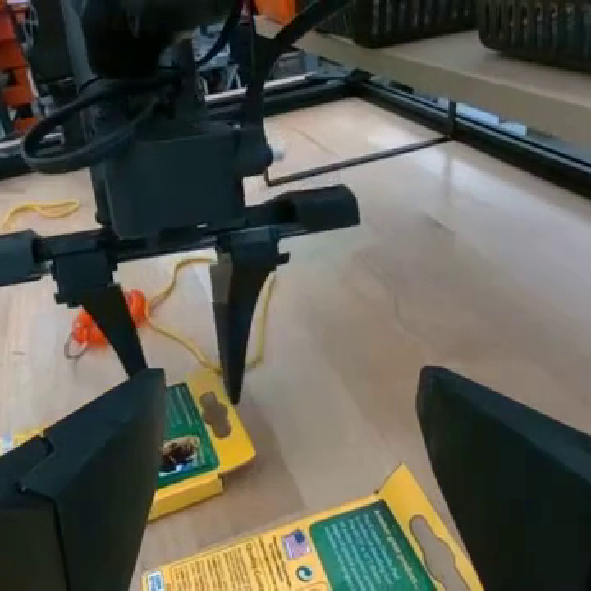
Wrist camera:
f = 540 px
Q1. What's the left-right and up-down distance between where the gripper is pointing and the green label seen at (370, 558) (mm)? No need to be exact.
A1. right by 38 millimeters, then down by 104 millimeters

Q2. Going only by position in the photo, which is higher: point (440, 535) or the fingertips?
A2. the fingertips

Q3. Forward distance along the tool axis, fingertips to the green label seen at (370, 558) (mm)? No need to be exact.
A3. 56 millimeters

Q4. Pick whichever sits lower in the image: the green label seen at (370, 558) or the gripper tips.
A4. the green label seen at (370, 558)

